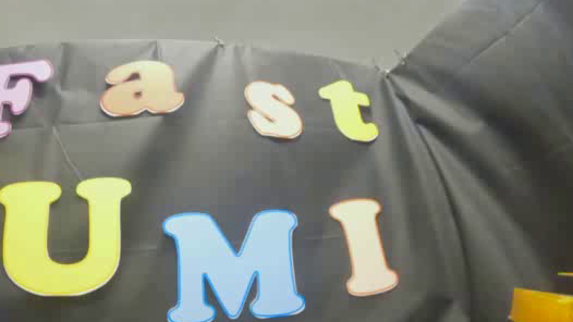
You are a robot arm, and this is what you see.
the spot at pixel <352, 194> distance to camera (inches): 44.6
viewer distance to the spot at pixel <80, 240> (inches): 28.1
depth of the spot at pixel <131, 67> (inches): 43.3
